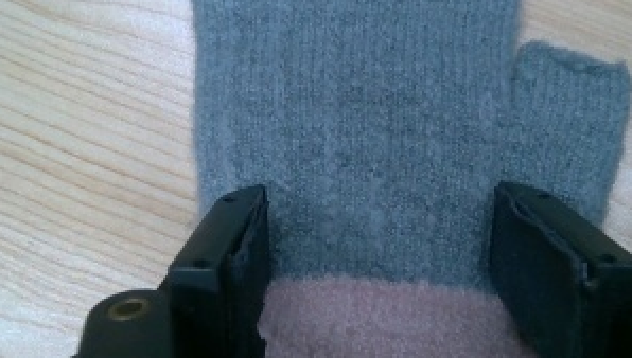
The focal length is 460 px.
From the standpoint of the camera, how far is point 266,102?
102mm

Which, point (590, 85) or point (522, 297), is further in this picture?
point (590, 85)

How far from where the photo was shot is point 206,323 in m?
0.07

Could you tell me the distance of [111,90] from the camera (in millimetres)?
130

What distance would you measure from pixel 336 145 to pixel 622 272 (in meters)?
0.06

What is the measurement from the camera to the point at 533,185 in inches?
3.71

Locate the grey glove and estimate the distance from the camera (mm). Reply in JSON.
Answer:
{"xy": [359, 92], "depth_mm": 100}

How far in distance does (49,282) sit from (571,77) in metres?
0.14

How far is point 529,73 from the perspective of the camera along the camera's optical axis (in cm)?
10.0

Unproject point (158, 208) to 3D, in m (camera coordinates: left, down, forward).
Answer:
(0.041, 0.008, 0.121)

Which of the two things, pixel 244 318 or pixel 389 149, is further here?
pixel 389 149

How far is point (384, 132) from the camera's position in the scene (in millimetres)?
98

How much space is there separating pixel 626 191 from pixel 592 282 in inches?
2.48

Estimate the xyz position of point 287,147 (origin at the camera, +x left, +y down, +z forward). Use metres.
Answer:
(0.006, -0.007, 0.100)

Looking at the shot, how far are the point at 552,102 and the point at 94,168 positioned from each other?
0.11m

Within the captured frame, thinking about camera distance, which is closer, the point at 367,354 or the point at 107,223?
the point at 367,354

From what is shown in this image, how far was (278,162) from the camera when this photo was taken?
0.10 metres

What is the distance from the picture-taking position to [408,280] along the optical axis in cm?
9.3
